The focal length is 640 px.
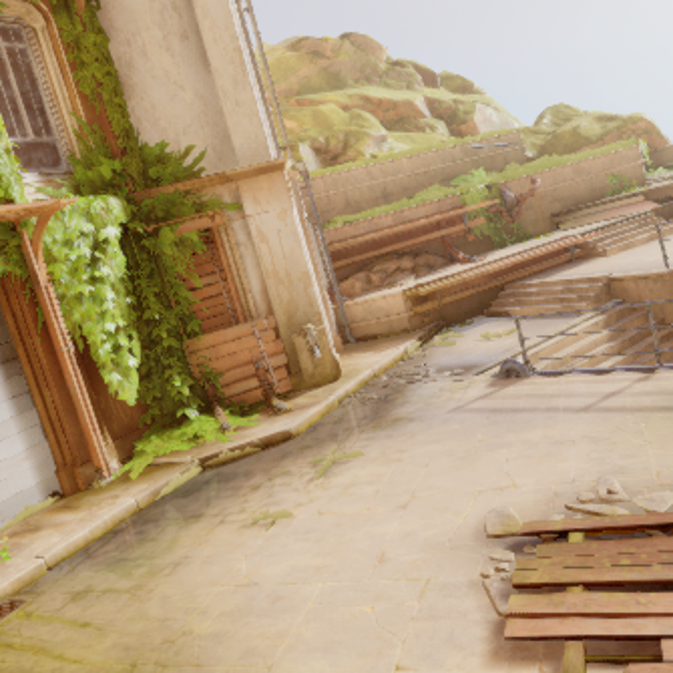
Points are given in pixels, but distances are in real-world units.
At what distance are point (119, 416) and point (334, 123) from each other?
19087 mm

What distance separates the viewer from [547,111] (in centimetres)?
2990

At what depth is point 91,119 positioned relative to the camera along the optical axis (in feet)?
37.9

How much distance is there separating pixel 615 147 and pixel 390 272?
9552 mm

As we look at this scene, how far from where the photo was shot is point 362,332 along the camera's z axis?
16.4 m

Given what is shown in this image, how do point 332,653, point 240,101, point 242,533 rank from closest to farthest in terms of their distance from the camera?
point 332,653
point 242,533
point 240,101

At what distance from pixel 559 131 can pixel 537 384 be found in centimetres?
1990

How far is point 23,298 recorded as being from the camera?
1004 centimetres

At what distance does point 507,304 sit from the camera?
1596cm

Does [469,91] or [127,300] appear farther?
[469,91]

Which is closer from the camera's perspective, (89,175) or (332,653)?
(332,653)

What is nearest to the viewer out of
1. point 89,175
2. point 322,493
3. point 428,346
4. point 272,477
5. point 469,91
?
point 322,493

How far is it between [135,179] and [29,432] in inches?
193

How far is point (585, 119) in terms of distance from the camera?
27.1 m

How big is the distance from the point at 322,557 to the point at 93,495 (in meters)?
5.04

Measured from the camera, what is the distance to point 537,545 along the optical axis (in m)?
5.52

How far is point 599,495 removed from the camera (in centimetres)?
619

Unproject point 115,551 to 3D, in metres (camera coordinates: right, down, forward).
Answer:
(-2.76, 2.67, 8.16)

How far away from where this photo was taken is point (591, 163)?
20.6 meters

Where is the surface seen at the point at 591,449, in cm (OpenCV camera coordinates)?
(290, 127, 729)

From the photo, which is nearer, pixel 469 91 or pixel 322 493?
pixel 322 493

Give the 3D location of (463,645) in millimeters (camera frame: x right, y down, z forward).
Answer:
(926, 2252, 4745)

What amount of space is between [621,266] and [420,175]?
7522 mm
